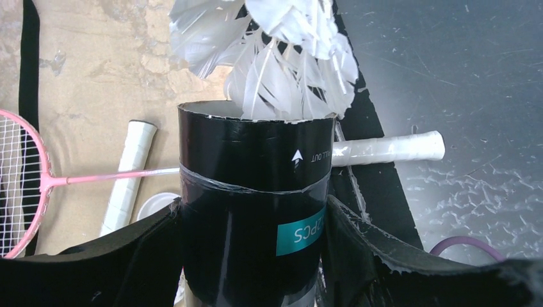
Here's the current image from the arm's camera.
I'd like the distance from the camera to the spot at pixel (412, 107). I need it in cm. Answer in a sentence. The distance between the camera and the spot at pixel (412, 107) comes out to 30.9 cm.
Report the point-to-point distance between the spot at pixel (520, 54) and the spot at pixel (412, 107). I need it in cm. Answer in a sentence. Measured point to point, the spot at pixel (520, 54) and the spot at pixel (412, 107) are 13.8 cm apart.
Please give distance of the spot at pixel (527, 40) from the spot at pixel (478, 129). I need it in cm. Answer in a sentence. From the spot at pixel (527, 40) to the spot at pixel (478, 129) it is 12.3 cm.
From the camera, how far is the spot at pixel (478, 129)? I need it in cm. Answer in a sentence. In camera coordinates, the spot at pixel (478, 129) has a depth of 29.8 cm.
